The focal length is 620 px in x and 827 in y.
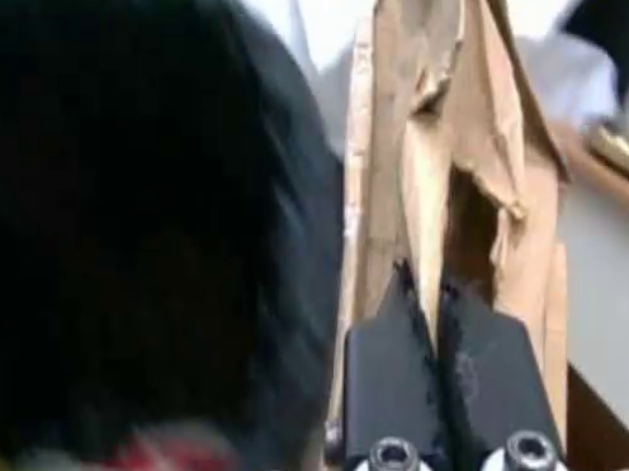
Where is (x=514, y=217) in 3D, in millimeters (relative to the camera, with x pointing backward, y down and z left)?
(-148, -3, -49)

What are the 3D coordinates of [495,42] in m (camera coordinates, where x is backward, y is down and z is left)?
(-0.150, -0.035, -0.044)

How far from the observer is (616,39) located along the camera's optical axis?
104.8 cm

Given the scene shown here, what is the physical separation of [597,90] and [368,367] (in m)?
1.058

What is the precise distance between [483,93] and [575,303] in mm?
610

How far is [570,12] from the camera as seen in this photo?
103.7 centimetres

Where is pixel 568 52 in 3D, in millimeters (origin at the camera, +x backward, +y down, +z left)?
(-1003, -225, -418)

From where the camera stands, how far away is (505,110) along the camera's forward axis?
149 millimetres

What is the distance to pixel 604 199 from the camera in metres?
0.675

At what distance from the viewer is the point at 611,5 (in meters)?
1.036

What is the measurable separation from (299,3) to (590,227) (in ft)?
1.266

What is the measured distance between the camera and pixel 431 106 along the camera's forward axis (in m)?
0.148

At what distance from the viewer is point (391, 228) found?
154mm

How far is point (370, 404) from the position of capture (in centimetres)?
10.3

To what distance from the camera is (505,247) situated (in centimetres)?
14.6
